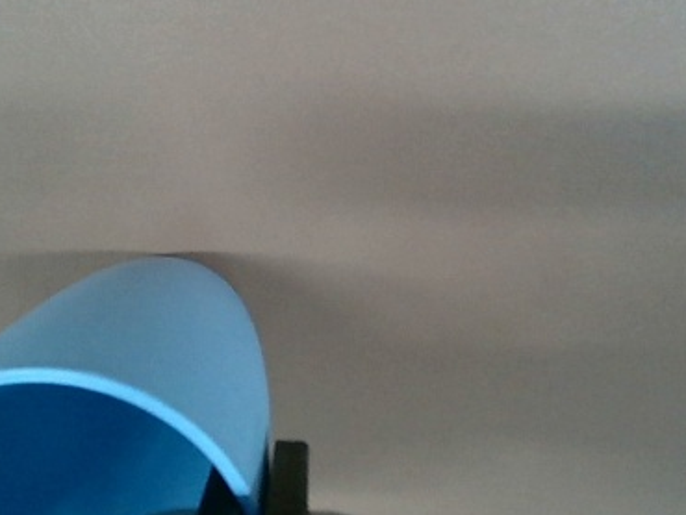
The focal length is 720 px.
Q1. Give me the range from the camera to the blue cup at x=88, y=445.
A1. 201 mm

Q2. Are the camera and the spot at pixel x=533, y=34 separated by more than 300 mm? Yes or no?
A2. no

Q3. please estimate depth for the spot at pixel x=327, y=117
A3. 209 mm

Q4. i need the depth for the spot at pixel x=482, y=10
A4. 200 mm

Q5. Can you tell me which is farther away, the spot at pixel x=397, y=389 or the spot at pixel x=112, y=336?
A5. the spot at pixel x=397, y=389

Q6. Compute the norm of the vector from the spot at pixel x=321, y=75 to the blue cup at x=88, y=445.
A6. 124 mm

